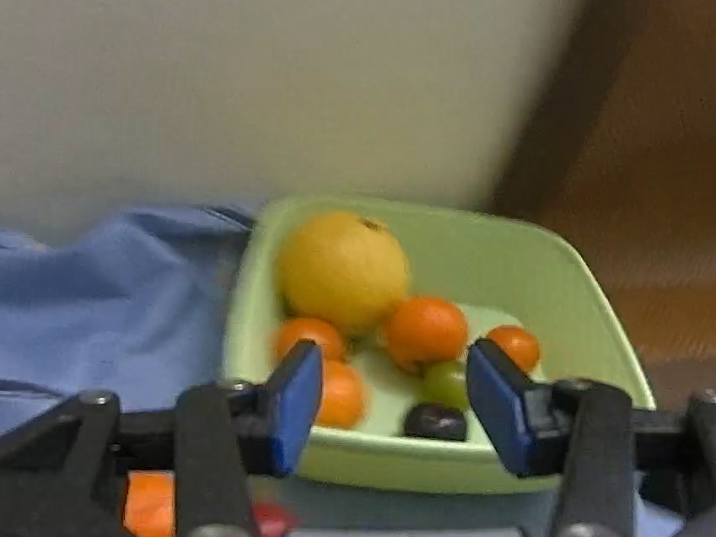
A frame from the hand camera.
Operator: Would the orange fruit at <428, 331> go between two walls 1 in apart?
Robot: No.
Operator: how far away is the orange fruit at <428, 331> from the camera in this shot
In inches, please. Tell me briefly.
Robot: Estimated at 11.2 in.
